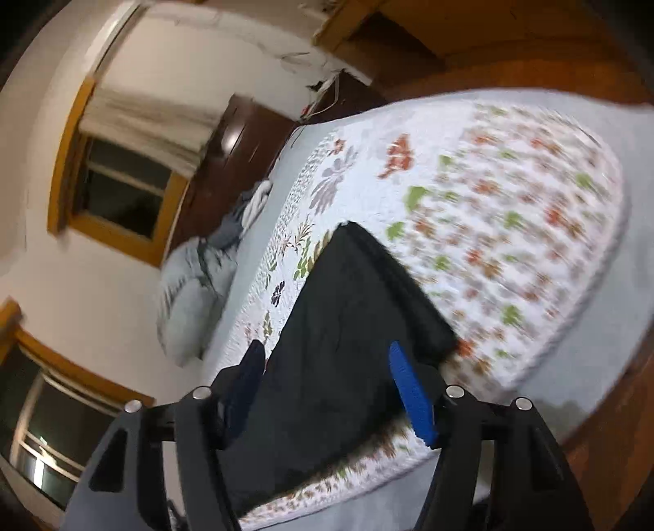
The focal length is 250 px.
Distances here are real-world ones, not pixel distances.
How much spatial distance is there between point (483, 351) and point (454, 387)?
0.079 meters

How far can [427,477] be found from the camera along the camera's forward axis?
133mm

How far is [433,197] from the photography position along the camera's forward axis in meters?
0.208

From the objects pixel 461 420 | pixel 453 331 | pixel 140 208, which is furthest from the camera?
pixel 140 208

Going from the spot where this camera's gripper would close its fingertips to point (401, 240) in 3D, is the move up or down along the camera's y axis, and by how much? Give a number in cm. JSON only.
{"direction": "up", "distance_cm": 7.3}

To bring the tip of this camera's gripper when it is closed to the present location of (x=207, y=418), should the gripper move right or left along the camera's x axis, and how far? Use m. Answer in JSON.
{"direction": "left", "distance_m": 0.038}

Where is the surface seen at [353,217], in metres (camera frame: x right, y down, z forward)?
(0.038, -0.084, 0.336)

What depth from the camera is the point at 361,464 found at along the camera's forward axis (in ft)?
0.603

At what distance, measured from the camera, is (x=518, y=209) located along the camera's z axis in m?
0.126

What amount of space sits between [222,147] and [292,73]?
2.899 feet

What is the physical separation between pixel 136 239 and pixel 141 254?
16.9cm

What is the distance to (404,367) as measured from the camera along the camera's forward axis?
95 millimetres

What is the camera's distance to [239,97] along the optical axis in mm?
1559

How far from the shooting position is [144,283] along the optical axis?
2.048m

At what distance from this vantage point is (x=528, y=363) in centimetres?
10.5

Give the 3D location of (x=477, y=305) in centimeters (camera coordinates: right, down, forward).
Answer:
(9.9, 1.8, 14.2)

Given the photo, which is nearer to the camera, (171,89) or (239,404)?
(239,404)

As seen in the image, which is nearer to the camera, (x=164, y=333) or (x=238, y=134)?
(x=164, y=333)

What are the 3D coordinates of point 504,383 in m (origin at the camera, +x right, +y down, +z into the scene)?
(0.108, 0.063, 0.114)

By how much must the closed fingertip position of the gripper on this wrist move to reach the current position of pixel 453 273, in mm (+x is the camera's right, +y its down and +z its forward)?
(92, -40, 36)

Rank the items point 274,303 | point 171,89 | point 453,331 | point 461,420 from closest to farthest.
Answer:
1. point 461,420
2. point 453,331
3. point 274,303
4. point 171,89

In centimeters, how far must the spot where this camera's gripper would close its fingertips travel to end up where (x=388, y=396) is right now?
7.9

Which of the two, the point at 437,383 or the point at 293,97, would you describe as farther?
the point at 293,97

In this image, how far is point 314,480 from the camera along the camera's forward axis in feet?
0.732

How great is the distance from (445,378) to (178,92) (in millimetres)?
2474

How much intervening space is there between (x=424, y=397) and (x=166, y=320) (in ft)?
5.707

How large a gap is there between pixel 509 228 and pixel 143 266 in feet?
9.230
